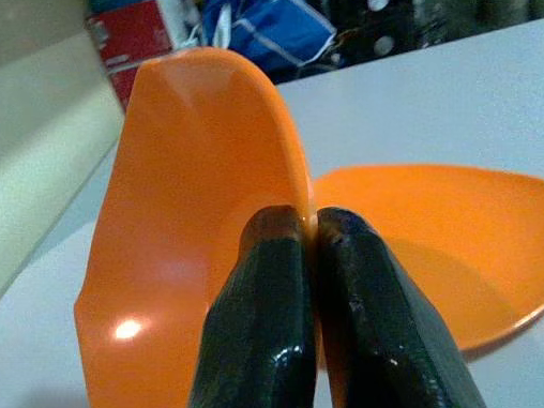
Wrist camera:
> Camera-to-pixel (478, 361) range?
Options: 0.23 m | 0.08 m | 0.13 m
0.23 m
> Camera-to-pixel (384, 290) range?
Options: 0.16 m | 0.07 m | 0.10 m | 0.25 m
0.07 m
> Camera-to-pixel (499, 171) range?
Options: 0.36 m | 0.73 m
0.36 m
> Camera-to-pixel (74, 206) range?
Options: 0.57 m | 0.80 m
0.57 m
> Camera-to-pixel (277, 209) range?
Options: 0.20 m | 0.09 m | 0.04 m
0.09 m
> Camera-to-pixel (107, 75) range?
Options: 1.66 m | 0.86 m | 0.45 m
0.86 m
